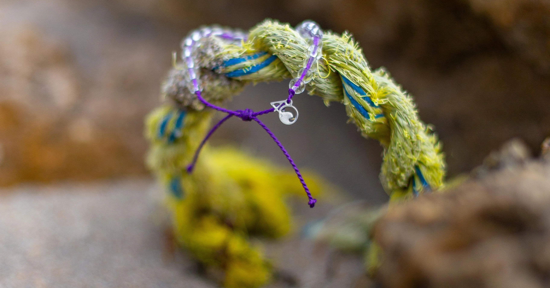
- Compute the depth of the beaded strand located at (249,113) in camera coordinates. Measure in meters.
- 0.190 m
